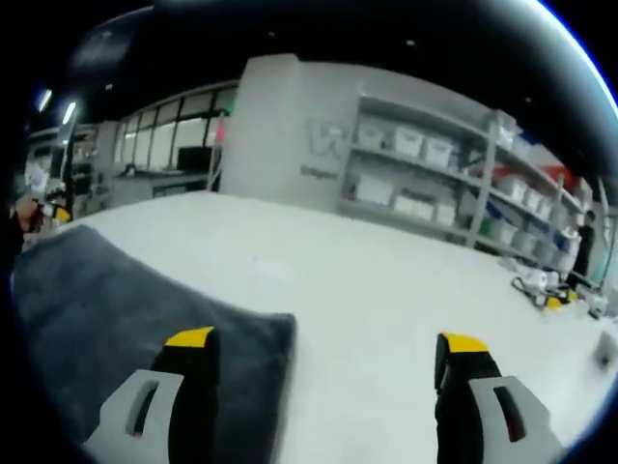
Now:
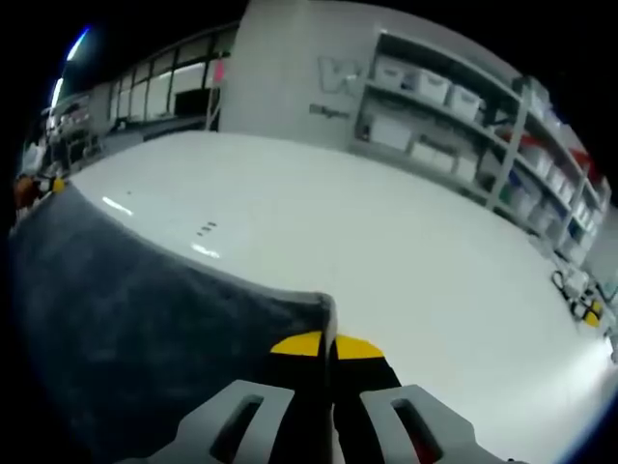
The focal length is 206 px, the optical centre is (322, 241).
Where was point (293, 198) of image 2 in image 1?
[298, 246]
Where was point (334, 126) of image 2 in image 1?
[323, 187]
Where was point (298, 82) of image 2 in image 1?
[291, 146]
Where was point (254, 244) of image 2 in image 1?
[282, 267]
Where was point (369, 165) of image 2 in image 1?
[350, 223]
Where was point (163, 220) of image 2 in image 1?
[224, 254]
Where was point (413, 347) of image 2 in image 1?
[365, 306]
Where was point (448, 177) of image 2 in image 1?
[429, 224]
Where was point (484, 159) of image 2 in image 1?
[462, 201]
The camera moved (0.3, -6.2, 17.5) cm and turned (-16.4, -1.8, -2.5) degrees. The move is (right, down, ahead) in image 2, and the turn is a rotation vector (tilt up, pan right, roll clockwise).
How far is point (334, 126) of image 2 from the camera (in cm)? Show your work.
Same point in image 1: (323, 187)
Lens distortion: too large to triangulate
Depth: about 202.4 cm
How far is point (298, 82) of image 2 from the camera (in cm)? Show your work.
Same point in image 1: (291, 146)
Lens distortion: too large to triangulate
Depth: about 179.0 cm
